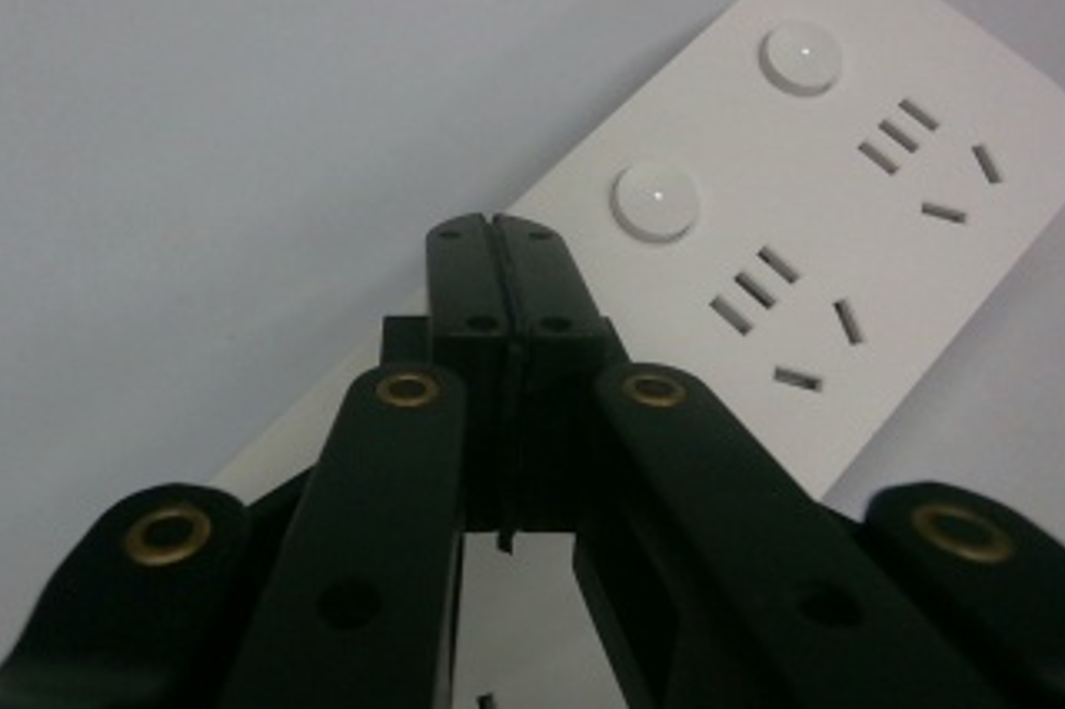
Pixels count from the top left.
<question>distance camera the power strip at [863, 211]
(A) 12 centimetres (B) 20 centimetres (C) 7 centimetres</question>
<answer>(A)</answer>
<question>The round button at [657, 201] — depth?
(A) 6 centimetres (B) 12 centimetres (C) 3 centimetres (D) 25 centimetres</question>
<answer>(B)</answer>
